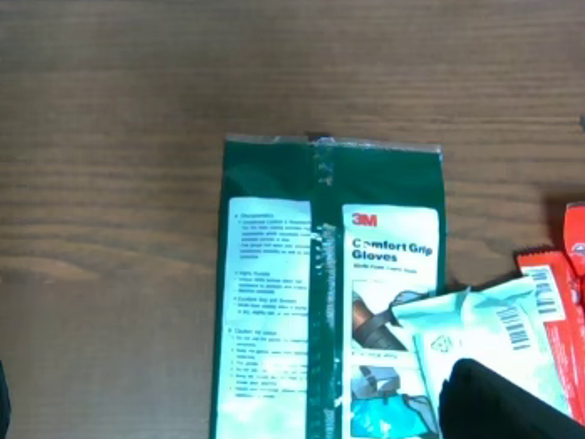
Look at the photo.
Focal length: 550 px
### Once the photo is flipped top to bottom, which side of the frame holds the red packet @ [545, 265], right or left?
right

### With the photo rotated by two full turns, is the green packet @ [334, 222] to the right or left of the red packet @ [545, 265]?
left

